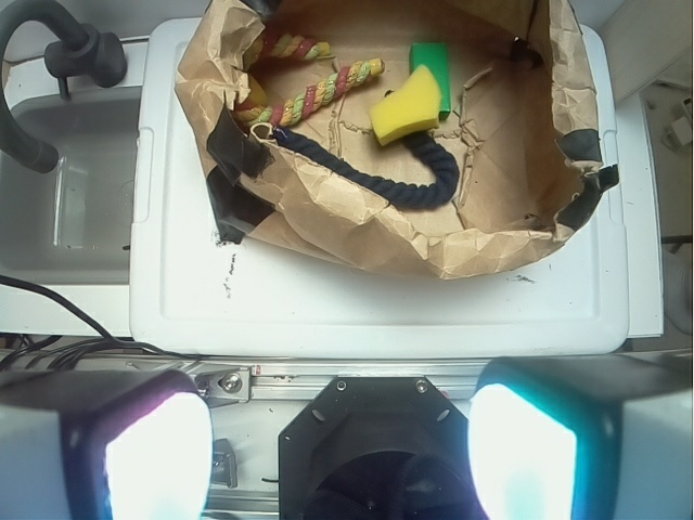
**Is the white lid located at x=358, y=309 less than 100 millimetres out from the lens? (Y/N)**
N

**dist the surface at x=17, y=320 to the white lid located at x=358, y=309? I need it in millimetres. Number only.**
315

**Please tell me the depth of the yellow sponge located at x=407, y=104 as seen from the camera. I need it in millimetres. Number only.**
273

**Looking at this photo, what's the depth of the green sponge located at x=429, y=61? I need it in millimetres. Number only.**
297

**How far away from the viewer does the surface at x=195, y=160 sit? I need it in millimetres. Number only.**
301

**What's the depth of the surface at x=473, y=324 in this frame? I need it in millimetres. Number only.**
286

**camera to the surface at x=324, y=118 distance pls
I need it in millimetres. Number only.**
299

